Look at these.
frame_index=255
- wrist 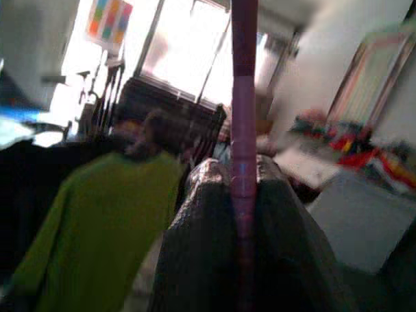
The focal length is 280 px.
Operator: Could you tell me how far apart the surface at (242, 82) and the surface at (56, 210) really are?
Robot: I get 21.0 inches.
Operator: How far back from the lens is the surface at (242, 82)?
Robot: Its depth is about 3.0 inches.
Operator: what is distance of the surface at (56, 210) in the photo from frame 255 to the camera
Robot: 19.9 inches or so.
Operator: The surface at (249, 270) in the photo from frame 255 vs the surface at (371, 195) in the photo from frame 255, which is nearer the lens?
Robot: I'd say the surface at (249, 270) in the photo from frame 255.
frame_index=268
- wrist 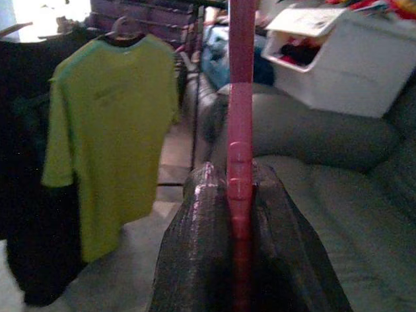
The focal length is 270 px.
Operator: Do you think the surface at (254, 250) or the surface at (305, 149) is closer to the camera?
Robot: The surface at (254, 250).
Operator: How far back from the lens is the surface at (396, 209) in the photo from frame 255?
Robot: Estimated at 34.4 inches.
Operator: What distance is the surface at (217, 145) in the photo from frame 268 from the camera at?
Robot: It's about 40.8 inches away.
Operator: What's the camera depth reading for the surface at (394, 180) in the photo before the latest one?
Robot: The camera is 33.3 inches from the surface at (394, 180) in the photo before the latest one.
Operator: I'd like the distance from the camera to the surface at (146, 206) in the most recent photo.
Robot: Maybe 36.6 inches.
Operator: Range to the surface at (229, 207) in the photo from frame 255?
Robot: About 2.7 inches.
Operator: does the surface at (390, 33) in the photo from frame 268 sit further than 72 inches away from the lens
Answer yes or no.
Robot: no
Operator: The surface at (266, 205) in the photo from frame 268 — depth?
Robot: That's 2.6 inches.
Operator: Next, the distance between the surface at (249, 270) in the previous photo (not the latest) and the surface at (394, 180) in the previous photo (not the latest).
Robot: Just about 38.1 inches.
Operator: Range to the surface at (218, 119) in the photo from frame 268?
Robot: It's 40.2 inches away.
